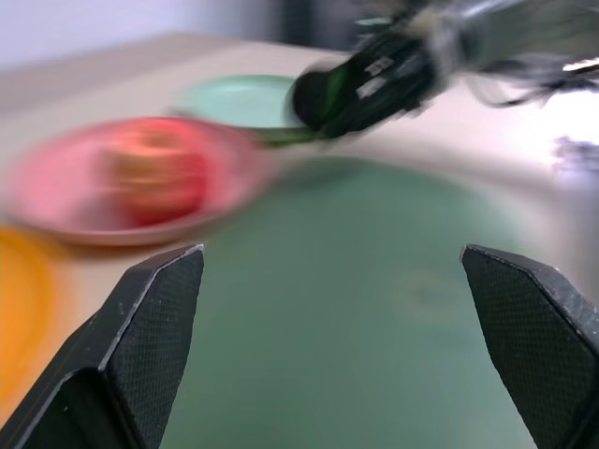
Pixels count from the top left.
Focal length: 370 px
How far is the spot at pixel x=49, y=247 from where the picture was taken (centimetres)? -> 25.3 cm
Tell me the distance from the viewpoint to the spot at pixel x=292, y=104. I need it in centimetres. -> 31.1 cm
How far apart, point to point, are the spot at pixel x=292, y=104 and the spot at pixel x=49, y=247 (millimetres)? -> 213 mm
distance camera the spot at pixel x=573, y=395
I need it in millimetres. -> 62 mm
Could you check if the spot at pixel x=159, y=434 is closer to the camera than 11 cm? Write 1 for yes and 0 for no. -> 1
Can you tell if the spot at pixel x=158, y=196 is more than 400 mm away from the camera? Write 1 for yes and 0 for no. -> 0
